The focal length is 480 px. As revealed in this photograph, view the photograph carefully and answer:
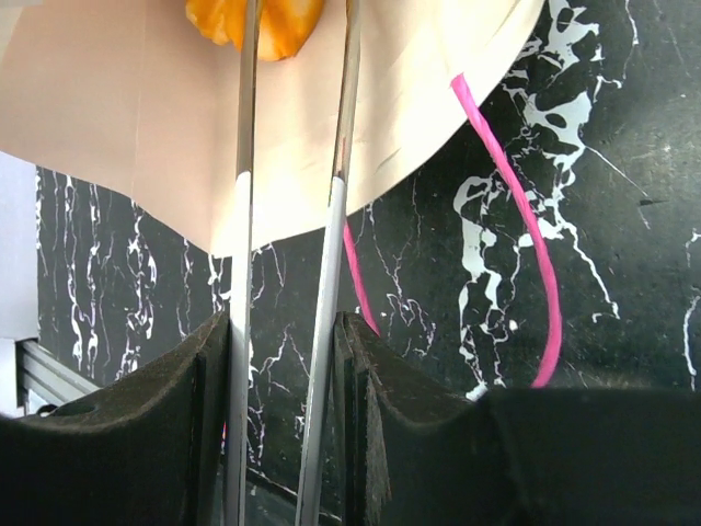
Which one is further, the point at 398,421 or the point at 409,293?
the point at 409,293

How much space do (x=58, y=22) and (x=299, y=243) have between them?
177mm

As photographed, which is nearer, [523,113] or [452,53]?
[452,53]

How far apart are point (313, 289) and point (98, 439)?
25.5 cm

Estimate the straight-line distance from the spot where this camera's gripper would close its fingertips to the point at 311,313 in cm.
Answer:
15.9

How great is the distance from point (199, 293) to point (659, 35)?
32.3cm

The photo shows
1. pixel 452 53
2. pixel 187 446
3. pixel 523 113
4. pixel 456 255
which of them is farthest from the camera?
pixel 456 255

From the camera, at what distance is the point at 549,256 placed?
0.22 meters

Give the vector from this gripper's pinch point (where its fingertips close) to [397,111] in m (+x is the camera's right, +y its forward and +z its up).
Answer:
(0.038, 0.030, 0.075)

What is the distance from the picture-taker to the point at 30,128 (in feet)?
0.53

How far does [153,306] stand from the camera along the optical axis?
0.42 m

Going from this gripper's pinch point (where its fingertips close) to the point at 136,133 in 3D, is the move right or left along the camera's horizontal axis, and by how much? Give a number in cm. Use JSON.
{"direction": "left", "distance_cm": 7.1}

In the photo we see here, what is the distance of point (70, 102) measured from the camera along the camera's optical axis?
0.18 metres

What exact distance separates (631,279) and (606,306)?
0.01 m

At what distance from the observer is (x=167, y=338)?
1.339 ft

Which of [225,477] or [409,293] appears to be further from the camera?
[409,293]

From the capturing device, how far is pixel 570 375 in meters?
0.22

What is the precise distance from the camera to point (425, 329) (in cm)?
25.9

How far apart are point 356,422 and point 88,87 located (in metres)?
0.17

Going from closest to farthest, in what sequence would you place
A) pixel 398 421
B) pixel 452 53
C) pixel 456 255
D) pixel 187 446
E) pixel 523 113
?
pixel 398 421
pixel 187 446
pixel 452 53
pixel 523 113
pixel 456 255

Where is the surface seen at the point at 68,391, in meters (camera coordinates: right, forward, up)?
(-0.343, 0.545, -0.157)

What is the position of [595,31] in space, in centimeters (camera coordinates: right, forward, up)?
(10.2, 20.8, 9.7)

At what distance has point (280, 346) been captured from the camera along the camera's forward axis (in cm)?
32.5

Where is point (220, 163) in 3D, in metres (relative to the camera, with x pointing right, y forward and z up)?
(-0.063, 0.225, 0.048)

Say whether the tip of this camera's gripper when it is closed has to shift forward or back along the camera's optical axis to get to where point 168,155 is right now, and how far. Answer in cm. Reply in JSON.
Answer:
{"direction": "forward", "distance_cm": 5.9}

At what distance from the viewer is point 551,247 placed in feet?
0.72
